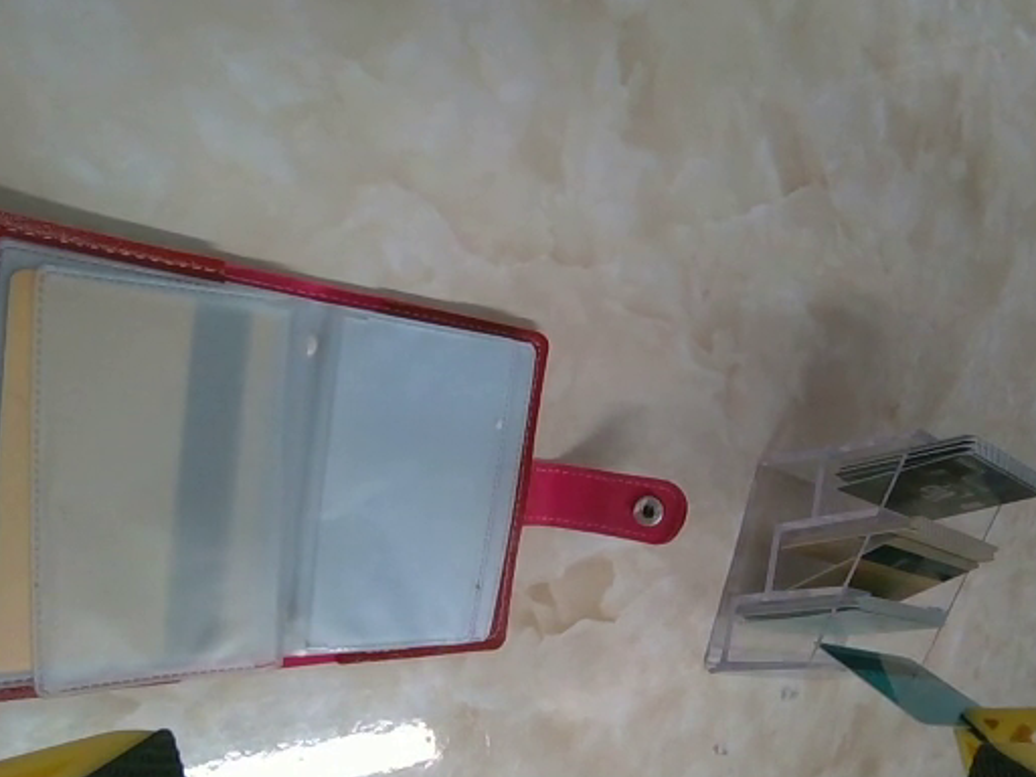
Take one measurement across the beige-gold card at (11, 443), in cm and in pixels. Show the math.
True span ≈ 8.5 cm
Edges: (7, 672), (14, 276)
Apparent span = sqrt((14 - 7)^2 + (672 - 276)^2) = 396 px
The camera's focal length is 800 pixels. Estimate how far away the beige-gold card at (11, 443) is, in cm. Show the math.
Depth = focal length * true span / apparent span = 800 * 8.5 / 396 = 17.2 cm
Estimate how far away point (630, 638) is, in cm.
31.0
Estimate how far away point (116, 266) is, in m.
0.172
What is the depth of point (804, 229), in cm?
33.6
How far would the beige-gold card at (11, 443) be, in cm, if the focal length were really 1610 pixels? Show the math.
Depth = focal length * true span / apparent span = 1610 * 8.5 / 396 = 34.6 cm
